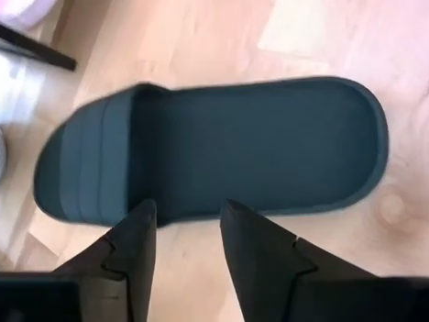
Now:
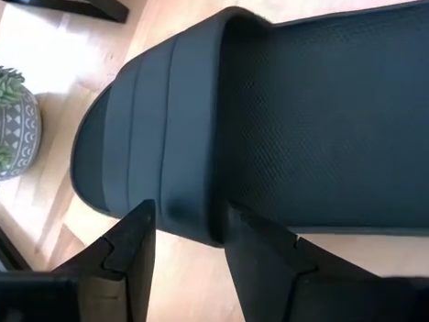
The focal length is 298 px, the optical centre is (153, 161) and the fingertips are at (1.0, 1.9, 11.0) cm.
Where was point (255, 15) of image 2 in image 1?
[159, 86]
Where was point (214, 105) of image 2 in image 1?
[130, 147]
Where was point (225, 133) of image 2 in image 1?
[143, 162]
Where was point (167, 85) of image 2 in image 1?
[101, 133]
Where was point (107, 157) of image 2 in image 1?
[63, 179]
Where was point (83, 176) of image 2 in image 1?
[44, 193]
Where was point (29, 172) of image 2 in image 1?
out of view
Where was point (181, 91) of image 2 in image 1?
[110, 137]
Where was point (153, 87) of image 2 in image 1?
[93, 133]
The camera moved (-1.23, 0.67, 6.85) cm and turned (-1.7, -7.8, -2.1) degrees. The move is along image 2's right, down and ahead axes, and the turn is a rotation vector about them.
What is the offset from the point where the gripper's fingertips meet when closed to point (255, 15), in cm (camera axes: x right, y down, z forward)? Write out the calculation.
Same point in image 1: (159, 86)
Lens distortion: small
Without the rotation = (159, 86) rotated by (1.7, 7.8, 2.1) degrees = (203, 77)
Disparity in y = 77 − 15 = 62 px
Pixels from centre = 77 − 161 = -84 px
Depth = (focal length × move down − pixels from centre × move ahead) / disparity = (298 × 0.67 − (-84) × 6.85) / 62 = (199.66 − (-575.4)) / 62 = 775.06 / 62 = 12.5 cm
Right of the camera = (x − centre x) × depth / focal length = (255 − 153) × 12.5 / 298 = 4.3 cm
Down from the camera = (y − centre y) × depth / focal length = (15 − 161) × 12.5 / 298 = -6.1 cm
From the fingertips = (right, down, depth) − fingertips = (4.3, -6.1, 12.5) − (1.0, 1.9, 11.0) = (3.3, -8.0, 1.5) cm
Is that point where the fingertips would close? no
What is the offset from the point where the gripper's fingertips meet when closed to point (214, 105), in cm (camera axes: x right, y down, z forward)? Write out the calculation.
Same point in image 1: (130, 147)
Lens distortion: small
Without the rotation = (130, 147) rotated by (1.7, 7.8, 2.1) degrees = (171, 138)
Disparity in x = 171 − 214 = -43 px
Pixels from centre = 171 − 153 = 18 px
Depth = (focal length × move right − pixels from centre × move ahead) / disparity = (298 × (-1.23) − 18 × 6.85) / (-43) = (-366.54 − 123.3) / (-43) = -489.84 / (-43) = 11.4 cm
Right of the camera = (x − centre x) × depth / focal length = (214 − 153) × 11.4 / 298 = 2.3 cm
Down from the camera = (y − centre y) × depth / focal length = (105 − 161) × 11.4 / 298 = -2.1 cm
From the fingertips = (right, down, depth) − fingertips = (2.3, -2.1, 11.4) − (1.0, 1.9, 11.0) = (1.3, -4.0, 0.4) cm
Is that point where the fingertips would close? no
